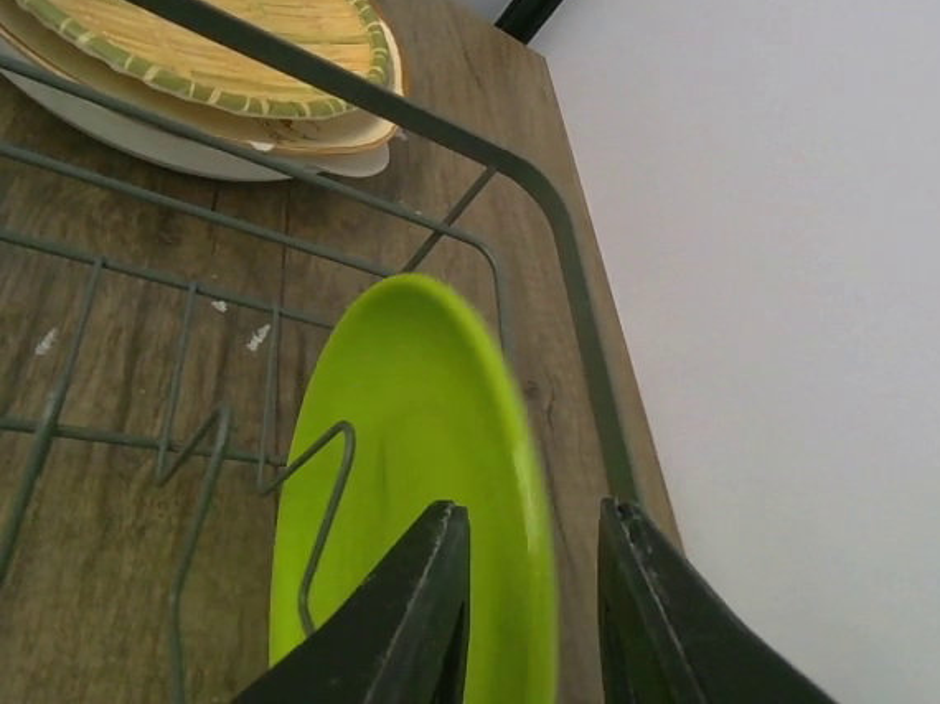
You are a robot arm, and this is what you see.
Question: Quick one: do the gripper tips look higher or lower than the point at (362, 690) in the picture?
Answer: Higher.

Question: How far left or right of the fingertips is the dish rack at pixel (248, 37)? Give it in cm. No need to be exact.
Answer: Left by 8 centimetres.

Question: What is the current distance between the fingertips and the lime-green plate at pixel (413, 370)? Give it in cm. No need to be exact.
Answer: 7 centimetres.

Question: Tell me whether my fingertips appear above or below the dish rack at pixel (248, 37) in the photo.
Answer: Below.

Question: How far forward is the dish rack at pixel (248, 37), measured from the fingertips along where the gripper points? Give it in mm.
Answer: 119 millimetres.

